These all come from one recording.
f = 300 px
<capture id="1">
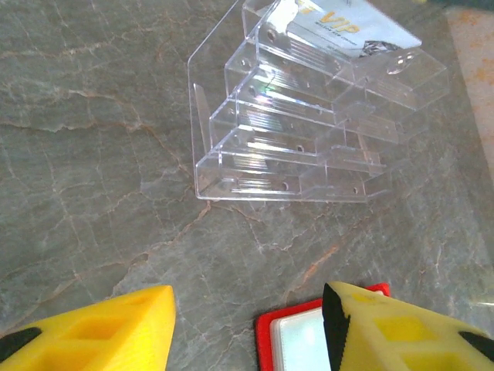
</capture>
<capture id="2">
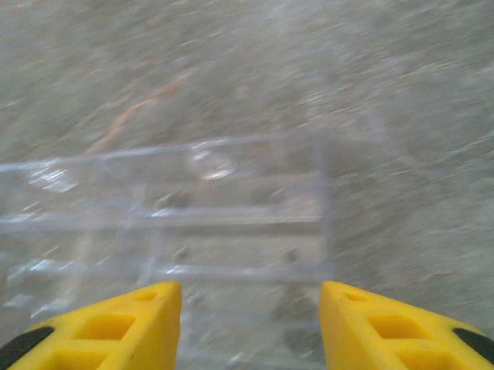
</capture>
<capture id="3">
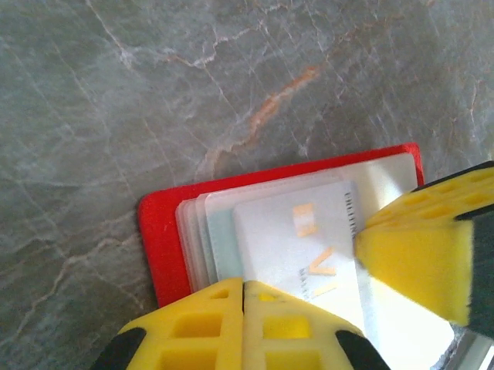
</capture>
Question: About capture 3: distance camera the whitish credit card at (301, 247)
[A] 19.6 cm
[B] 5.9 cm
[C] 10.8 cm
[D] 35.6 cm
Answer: C

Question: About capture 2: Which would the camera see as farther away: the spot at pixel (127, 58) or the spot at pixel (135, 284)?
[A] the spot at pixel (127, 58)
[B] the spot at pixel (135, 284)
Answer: A

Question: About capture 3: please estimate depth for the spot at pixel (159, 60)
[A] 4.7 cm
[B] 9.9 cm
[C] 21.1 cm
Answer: B

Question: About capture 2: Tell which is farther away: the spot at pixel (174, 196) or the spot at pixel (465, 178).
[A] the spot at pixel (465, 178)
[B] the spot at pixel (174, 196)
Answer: B

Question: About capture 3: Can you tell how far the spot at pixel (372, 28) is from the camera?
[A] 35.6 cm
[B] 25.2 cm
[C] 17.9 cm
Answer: C

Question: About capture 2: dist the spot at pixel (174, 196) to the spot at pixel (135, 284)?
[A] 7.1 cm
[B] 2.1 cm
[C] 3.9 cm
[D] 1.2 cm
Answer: A

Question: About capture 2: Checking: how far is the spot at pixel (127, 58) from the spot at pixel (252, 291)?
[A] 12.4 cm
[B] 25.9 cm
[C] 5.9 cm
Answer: B

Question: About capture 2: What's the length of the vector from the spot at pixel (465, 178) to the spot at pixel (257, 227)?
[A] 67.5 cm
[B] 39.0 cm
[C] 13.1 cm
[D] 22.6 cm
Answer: C

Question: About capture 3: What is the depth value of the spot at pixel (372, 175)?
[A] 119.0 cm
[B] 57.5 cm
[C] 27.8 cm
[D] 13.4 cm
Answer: D

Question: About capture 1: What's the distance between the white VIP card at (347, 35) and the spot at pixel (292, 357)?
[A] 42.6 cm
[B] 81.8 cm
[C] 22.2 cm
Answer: C

